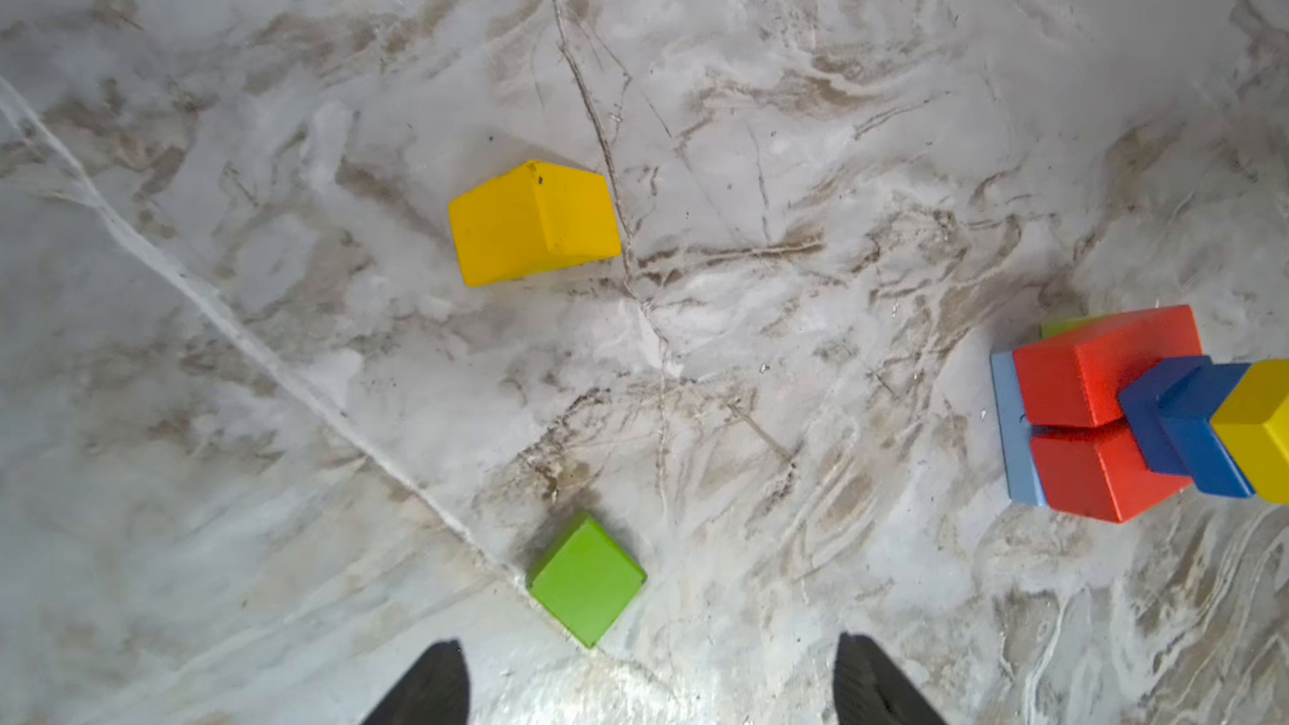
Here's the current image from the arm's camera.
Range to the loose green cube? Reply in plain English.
In camera coordinates, the loose green cube has a depth of 19.4 centimetres.

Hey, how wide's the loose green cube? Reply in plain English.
The estimated width of the loose green cube is 3.3 centimetres.

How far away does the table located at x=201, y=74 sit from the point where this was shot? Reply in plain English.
The camera is separated from the table by 19.0 centimetres.

